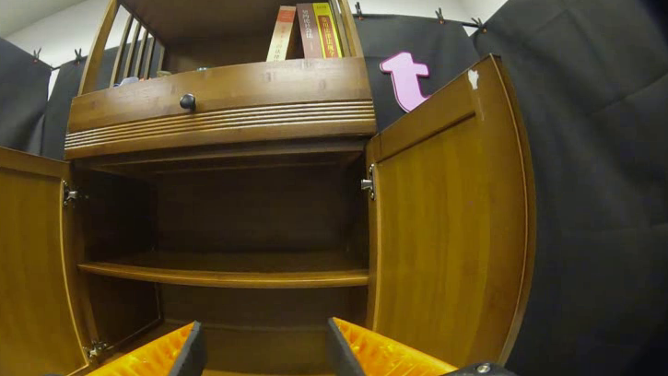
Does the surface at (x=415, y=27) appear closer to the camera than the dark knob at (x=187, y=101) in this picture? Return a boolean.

False

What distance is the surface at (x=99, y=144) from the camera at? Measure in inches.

Measured from the camera, the surface at (x=99, y=144) is 15.5 in away.

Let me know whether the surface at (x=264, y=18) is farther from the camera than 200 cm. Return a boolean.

False

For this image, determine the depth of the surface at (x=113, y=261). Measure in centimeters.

The depth of the surface at (x=113, y=261) is 50.2 cm.

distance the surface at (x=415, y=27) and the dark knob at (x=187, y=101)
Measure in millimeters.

The direct distance between the surface at (x=415, y=27) and the dark knob at (x=187, y=101) works out to 1174 mm.

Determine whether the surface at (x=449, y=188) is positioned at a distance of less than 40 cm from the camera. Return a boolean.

True

